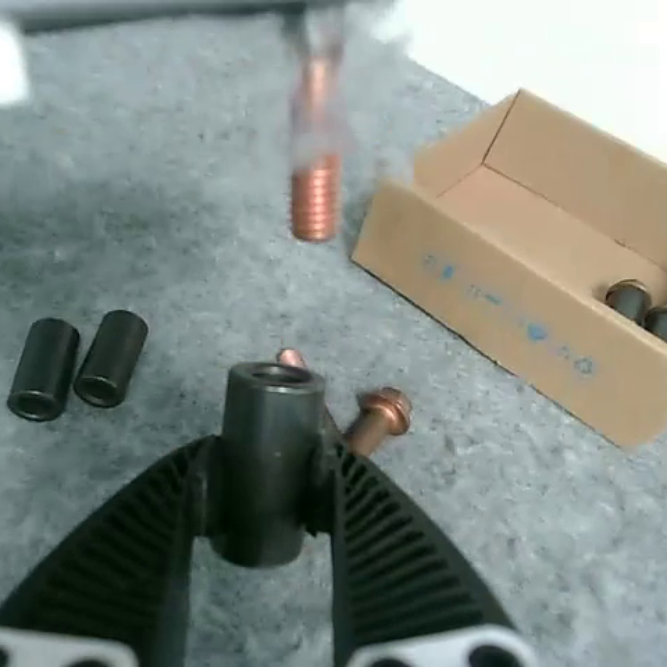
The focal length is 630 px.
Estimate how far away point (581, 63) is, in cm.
40.8
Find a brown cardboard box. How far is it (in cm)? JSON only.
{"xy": [528, 209], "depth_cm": 36.7}
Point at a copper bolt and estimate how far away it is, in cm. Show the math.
Pixel: (384, 417)
Endpoints: (362, 397), (387, 435)
Size in pixels = sqrt((387 - 362)^2 + (435 - 397)^2) = 45 px
Actual size: about 1.8 cm
Distance = focal length * actual size / size in pixels = 630 * 1.8 / 45 = 25.2 cm
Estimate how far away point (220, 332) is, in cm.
25.7
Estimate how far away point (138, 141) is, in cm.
33.6
